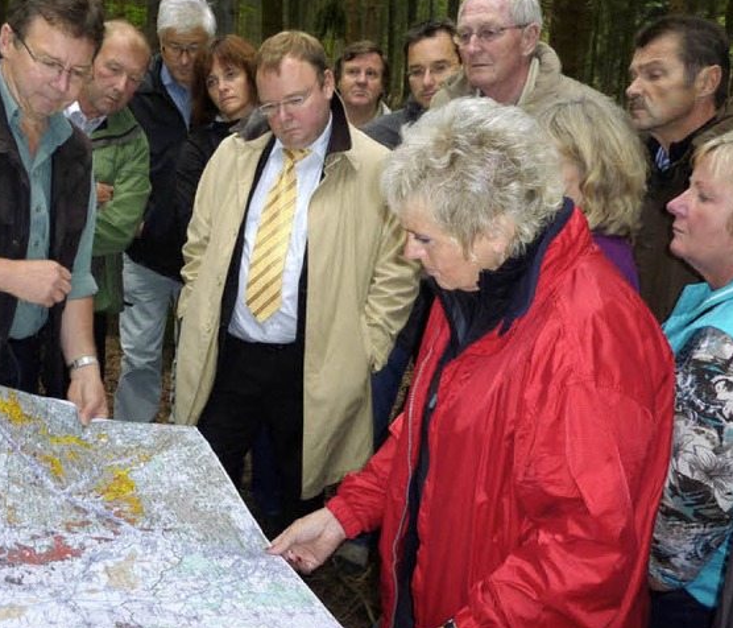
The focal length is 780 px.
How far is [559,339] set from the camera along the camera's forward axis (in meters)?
1.61

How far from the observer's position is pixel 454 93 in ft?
12.9

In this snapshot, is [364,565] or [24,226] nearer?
[24,226]

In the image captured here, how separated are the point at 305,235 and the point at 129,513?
1.63 meters

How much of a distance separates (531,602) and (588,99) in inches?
69.1

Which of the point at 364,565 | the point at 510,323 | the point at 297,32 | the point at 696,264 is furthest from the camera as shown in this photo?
the point at 364,565

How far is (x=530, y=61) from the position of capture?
3777 mm

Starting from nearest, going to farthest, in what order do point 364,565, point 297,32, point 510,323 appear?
1. point 510,323
2. point 297,32
3. point 364,565

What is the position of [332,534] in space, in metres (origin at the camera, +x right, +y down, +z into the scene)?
(-0.09, 0.59, 2.11)

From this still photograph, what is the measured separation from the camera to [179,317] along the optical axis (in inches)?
145

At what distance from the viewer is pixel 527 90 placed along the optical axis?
3692 mm

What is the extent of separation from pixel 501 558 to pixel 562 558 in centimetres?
21

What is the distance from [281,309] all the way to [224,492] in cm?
135

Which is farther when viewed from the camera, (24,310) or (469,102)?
(24,310)

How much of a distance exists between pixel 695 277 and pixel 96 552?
2644 millimetres

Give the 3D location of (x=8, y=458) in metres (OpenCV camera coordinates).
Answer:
(-0.88, 0.36, 1.93)

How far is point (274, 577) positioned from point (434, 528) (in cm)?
38

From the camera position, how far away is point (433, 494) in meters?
1.82

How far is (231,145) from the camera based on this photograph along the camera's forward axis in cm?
350

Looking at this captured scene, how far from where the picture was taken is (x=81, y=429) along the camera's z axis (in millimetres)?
2209

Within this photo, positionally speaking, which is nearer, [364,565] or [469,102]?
[469,102]

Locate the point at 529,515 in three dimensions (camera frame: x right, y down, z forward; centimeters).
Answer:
(34, 42, 162)

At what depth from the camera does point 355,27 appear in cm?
1291
